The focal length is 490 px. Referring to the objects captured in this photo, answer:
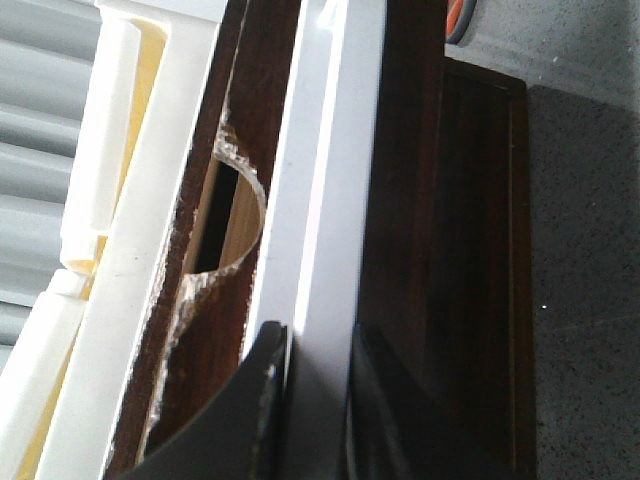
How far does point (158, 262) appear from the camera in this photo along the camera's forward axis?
0.816 feet

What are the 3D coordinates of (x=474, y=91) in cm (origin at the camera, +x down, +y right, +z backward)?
(-8.4, 10.2, -32.6)

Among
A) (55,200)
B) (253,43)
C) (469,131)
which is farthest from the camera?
(55,200)

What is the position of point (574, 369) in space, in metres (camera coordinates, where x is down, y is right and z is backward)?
(0.074, 0.123, -0.240)

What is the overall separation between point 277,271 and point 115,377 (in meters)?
0.139

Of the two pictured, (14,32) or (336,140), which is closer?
(336,140)

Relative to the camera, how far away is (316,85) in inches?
5.75

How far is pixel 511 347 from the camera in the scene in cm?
26.1

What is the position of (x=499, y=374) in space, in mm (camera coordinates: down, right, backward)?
(81, 92, -255)

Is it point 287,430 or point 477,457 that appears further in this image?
point 287,430

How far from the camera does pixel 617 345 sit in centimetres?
21.8

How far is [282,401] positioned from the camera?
3.68 inches

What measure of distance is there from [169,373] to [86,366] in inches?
4.52

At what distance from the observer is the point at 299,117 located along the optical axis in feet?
0.473

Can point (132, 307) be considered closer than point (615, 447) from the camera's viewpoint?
No

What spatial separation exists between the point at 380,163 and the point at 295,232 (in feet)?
0.138

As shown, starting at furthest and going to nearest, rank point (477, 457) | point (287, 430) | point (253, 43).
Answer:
point (253, 43) > point (287, 430) > point (477, 457)

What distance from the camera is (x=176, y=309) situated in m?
0.144

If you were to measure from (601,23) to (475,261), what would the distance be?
6.07 inches

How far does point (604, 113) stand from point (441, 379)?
16.4 cm

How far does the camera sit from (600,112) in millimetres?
265

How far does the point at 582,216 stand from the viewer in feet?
0.856

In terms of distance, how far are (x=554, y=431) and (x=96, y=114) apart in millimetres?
289
